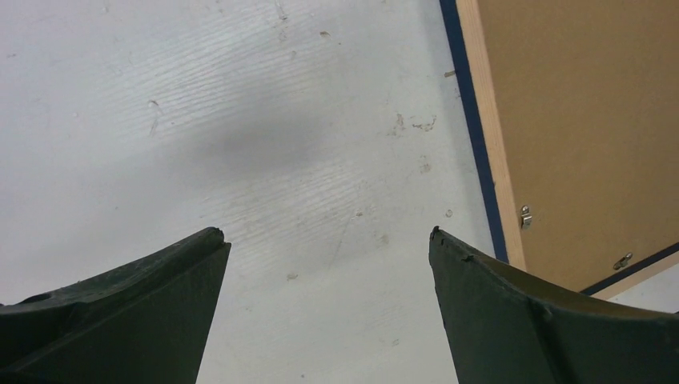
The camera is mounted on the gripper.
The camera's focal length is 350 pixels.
(1) How far am I from the brown backing board at (573, 60), measured at the fingertips (millimeters)?
Solution: 252
(2) I'm aiming for the dark blue strip at (451, 18): left or right from here?
Solution: right
(3) The dark blue strip at (451, 18): how far in front of the fingers, along the direction the hand points (millimeters)?
Solution: 165
